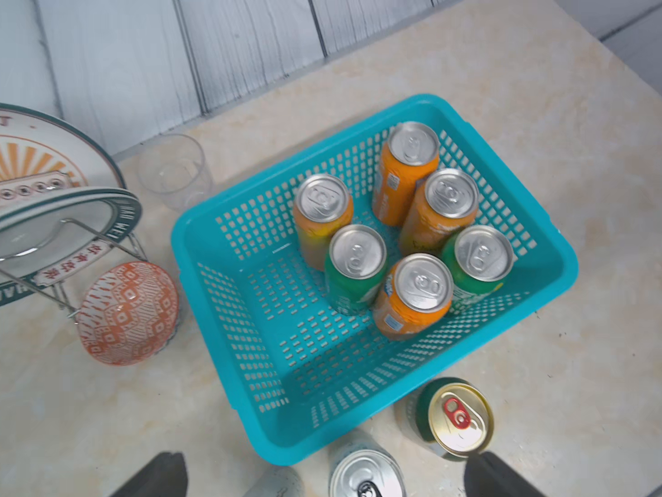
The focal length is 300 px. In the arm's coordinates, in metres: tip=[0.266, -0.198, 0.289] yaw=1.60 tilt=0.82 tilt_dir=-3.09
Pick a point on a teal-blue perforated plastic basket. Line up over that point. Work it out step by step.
Teal-blue perforated plastic basket: at (310, 369)
Going straight down, the gripper lands at: (321, 426)
Gap right in the picture ≈ -0.014 m
Gap up in the picture ≈ 0.055 m
Picture right, in the arm's axes = (cos(yaw), sin(yaw)) = (cos(1.60), sin(1.60)) = (-0.029, 1.000)
Picture up, in the arm's axes = (-sin(yaw), cos(yaw)) = (-1.000, -0.029)
Move = gap right × picture right + gap up × picture up = -0.014 × (-0.029, 1.000) + 0.055 × (-1.000, -0.029) = (-0.055, -0.016) m
Goal = tip + move = (0.266, -0.198) + (-0.055, -0.016) = (0.211, -0.214) m
Distance to move = √((-0.055)² + (-0.016)²) = 0.057 m
Lined up to begin with (within 0.02 m)? 0.057 ≥ 0.02, so no
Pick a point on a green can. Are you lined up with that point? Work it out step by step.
Green can: at (355, 263)
Going straight down, the gripper lands at: (321, 426)
Gap right in the picture ≈ 0.035 m
Gap up in the picture ≈ 0.135 m
Picture right, in the arm's axes = (cos(yaw), sin(yaw)) = (cos(1.60), sin(1.60)) = (-0.029, 1.000)
Picture up, in the arm's axes = (-sin(yaw), cos(yaw)) = (-1.000, -0.029)
Move = gap right × picture right + gap up × picture up = 0.035 × (-0.029, 1.000) + 0.135 × (-1.000, -0.029) = (-0.136, 0.031) m
Goal = tip + move = (0.266, -0.198) + (-0.136, 0.031) = (0.130, -0.167) m
Distance to move = √((-0.136)² + 0.031²) = 0.139 m
Lined up (within 0.02 m)? 0.139 ≥ 0.02, so no
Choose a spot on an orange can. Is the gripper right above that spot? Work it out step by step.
Orange can: at (410, 153)
Going straight down, the gripper lands at: (321, 426)
Gap right in the picture ≈ 0.097 m
Gap up in the picture ≈ 0.250 m
Picture right, in the arm's axes = (cos(yaw), sin(yaw)) = (cos(1.60), sin(1.60)) = (-0.029, 1.000)
Picture up, in the arm's axes = (-sin(yaw), cos(yaw)) = (-1.000, -0.029)
Move = gap right × picture right + gap up × picture up = 0.097 × (-0.029, 1.000) + 0.250 × (-1.000, -0.029) = (-0.253, 0.090) m
Goal = tip + move = (0.266, -0.198) + (-0.253, 0.090) = (0.013, -0.108) m
Distance to move = √((-0.253)² + 0.090²) = 0.269 m
Lined up (within 0.02 m)? 0.269 ≥ 0.02, so no
